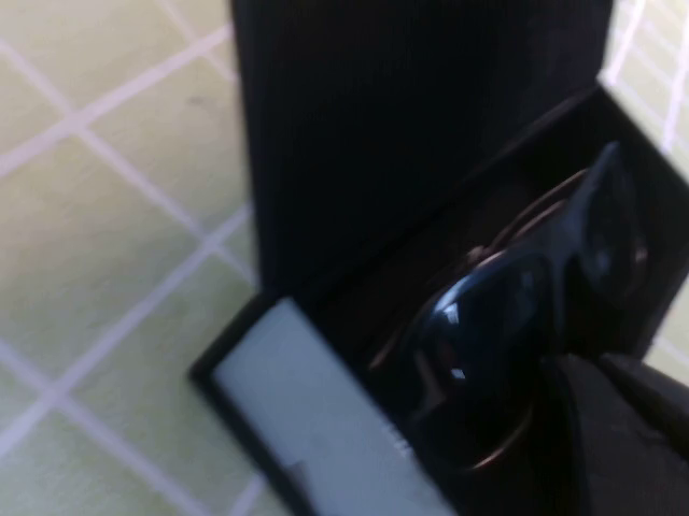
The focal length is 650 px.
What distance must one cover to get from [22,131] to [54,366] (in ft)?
0.172

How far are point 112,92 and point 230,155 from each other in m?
0.031

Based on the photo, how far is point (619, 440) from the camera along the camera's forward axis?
80 millimetres

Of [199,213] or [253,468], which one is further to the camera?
[199,213]

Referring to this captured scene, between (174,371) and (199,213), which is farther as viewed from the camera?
(199,213)

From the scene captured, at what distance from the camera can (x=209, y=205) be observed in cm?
15.4

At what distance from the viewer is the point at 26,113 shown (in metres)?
0.140

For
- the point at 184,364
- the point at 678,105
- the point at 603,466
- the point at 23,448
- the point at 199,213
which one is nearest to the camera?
the point at 603,466

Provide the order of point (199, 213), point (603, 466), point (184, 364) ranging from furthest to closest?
1. point (199, 213)
2. point (184, 364)
3. point (603, 466)

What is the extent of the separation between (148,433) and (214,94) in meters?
0.093

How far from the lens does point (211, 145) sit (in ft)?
0.535

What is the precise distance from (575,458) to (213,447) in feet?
0.241

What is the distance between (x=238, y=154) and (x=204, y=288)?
42mm

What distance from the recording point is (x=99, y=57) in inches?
6.22

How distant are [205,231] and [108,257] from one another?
0.077 feet

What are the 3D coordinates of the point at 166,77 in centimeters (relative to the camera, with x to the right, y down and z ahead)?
(-4.4, -4.8, 16.6)

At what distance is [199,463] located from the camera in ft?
0.403

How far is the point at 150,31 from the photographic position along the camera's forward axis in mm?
171

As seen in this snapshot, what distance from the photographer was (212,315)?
139 mm

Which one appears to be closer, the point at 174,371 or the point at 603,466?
the point at 603,466

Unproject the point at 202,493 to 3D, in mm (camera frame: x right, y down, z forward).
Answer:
(-25, 42, 120)

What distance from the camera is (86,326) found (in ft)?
0.408

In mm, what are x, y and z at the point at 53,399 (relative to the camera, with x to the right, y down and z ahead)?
(-50, 23, 115)
